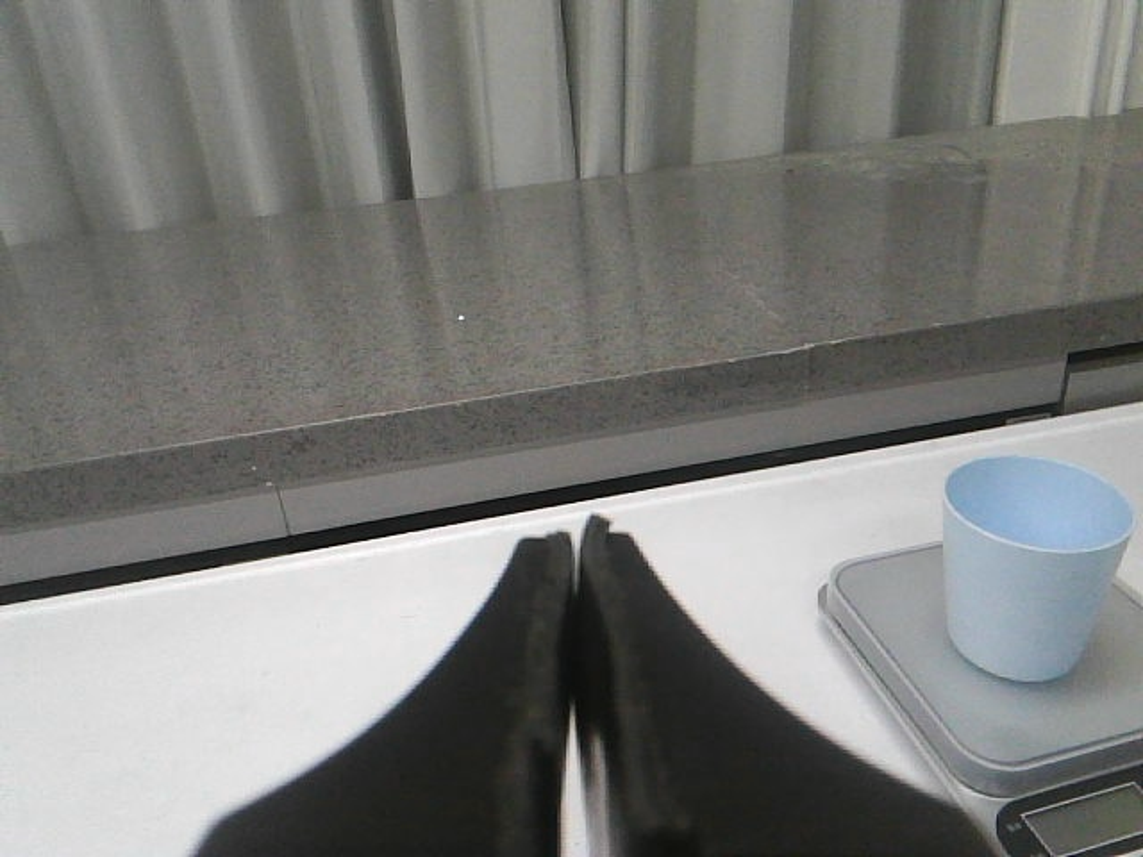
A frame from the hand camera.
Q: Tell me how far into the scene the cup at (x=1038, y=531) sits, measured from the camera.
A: 42.0 centimeters
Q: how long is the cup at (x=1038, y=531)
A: 10.2 centimeters
